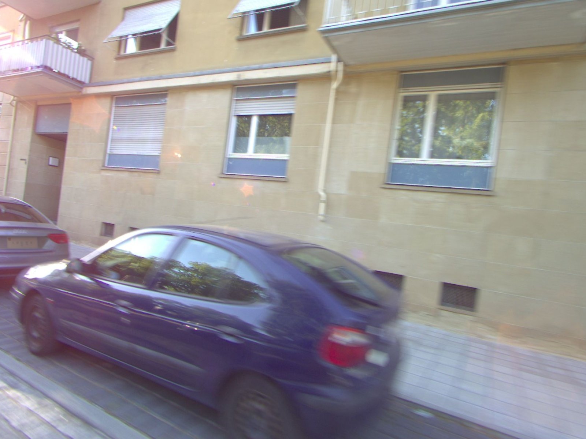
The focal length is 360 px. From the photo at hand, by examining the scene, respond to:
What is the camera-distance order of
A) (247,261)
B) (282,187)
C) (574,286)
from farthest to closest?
(282,187) > (574,286) > (247,261)

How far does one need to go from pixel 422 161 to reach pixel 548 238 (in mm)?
2356

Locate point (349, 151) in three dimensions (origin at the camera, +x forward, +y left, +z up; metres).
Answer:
(7.28, -1.12, 1.31)

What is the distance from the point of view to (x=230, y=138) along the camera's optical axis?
8809 millimetres

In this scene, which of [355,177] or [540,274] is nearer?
[540,274]

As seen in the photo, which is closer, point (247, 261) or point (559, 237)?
point (247, 261)

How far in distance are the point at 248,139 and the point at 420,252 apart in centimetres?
473

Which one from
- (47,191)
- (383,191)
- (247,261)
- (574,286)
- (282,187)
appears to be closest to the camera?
(247,261)

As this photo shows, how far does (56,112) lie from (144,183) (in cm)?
514

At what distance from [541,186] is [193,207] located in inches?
283

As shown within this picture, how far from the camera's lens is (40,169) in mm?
13028

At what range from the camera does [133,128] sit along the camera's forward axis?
10488 mm

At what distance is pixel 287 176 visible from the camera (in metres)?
7.89

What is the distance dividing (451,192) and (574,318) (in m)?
2.54

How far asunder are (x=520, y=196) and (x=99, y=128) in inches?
434

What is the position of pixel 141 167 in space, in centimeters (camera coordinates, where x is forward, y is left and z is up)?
(1016, 428, 140)

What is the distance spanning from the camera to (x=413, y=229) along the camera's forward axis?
261 inches

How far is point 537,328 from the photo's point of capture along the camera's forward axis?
5673 millimetres

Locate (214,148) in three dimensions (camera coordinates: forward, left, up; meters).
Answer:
(8.84, 1.92, 1.68)

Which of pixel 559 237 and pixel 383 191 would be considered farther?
pixel 383 191

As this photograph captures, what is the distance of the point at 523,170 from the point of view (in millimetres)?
5929

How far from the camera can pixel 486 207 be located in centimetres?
611

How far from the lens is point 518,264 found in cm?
586
